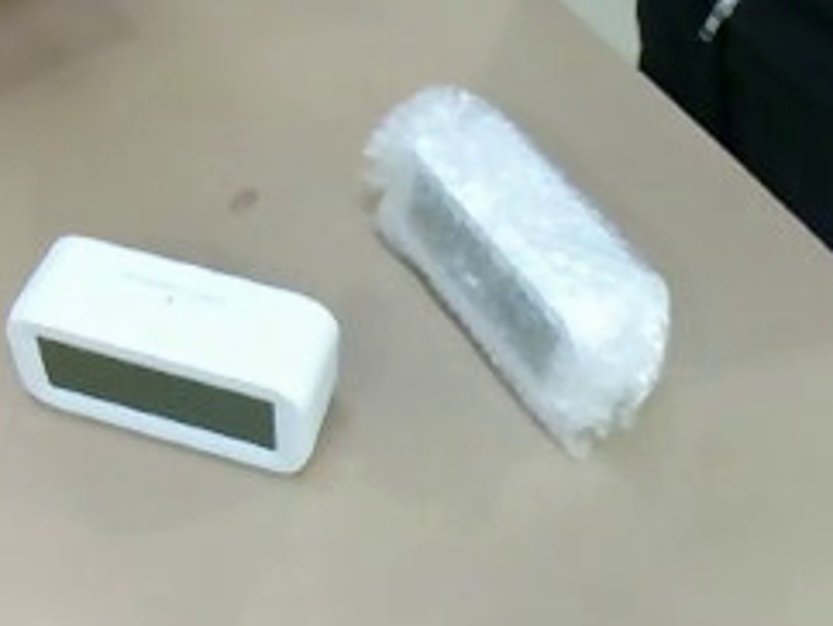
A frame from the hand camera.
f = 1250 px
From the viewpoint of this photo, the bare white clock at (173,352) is 48.8 cm away.
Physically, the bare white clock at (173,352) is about 14.0 cm in length.
